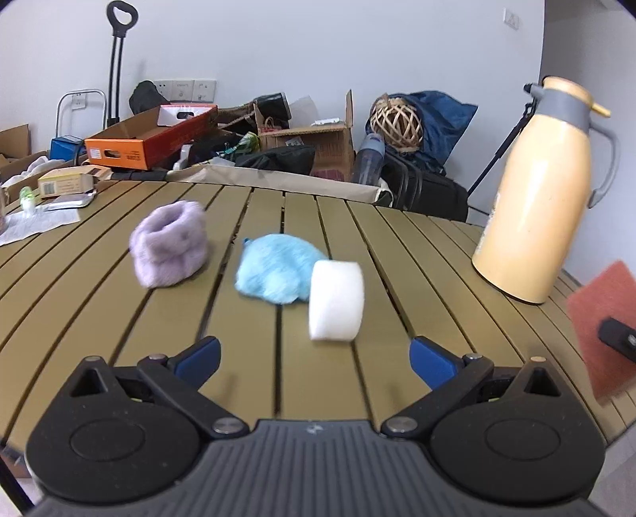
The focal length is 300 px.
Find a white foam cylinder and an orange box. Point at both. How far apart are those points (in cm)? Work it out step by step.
White foam cylinder: at (337, 306), depth ≈ 20.5 cm
Orange box: at (147, 141), depth ≈ 52.4 cm
Difference across the image ≈ 47.9 cm
Depth difference = 52.4 − 20.5 = 31.9 cm
Straight-line distance = √(difference across the image² + depth difference²) = √(47.9² + 31.9²) = 57.6 cm
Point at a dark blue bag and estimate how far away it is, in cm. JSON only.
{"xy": [441, 119], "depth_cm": 85.7}
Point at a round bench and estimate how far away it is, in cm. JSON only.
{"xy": [99, 302], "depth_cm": 21.4}
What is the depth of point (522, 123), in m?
0.799
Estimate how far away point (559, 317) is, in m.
0.318
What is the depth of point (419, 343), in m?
0.128
